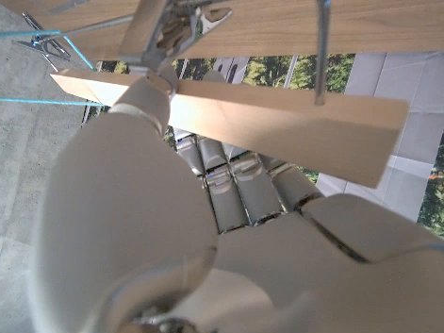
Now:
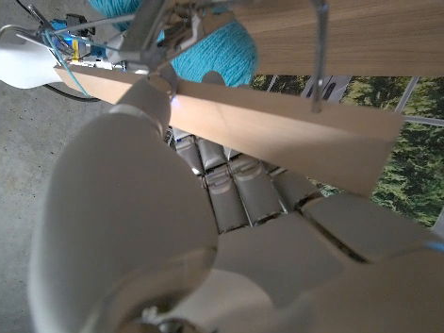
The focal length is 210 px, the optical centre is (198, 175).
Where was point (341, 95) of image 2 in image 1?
[243, 76]
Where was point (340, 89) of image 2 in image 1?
[241, 70]
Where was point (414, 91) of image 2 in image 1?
[295, 69]
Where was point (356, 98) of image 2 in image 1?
[254, 78]
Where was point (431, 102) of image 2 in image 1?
[307, 77]
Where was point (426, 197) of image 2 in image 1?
hidden
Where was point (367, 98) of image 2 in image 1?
[262, 77]
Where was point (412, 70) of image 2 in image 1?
[291, 49]
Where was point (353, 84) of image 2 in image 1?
[251, 64]
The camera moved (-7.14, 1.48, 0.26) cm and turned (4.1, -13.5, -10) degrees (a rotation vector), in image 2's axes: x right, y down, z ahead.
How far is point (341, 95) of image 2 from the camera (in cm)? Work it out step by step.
Match in image 1: (243, 76)
Lens distortion: small, but non-square pixels can throw off triangulation
Depth: about 51.5 cm
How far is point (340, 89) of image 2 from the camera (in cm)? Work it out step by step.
Match in image 1: (241, 70)
Lens distortion: small, but non-square pixels can throw off triangulation
Depth: about 52.1 cm
